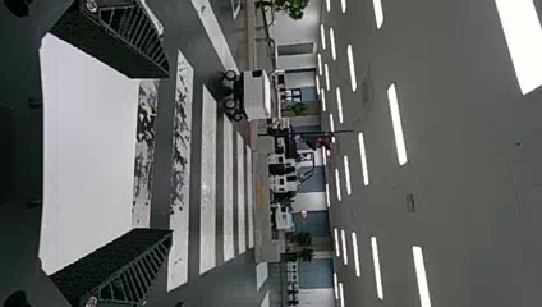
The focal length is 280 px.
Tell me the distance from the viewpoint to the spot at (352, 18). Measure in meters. 6.81 m.
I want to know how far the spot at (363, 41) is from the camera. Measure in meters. 6.00 m.
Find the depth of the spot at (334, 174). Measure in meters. 11.64 m.
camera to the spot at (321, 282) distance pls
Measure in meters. 13.76 m.
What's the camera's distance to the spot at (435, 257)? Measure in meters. 3.31 m.
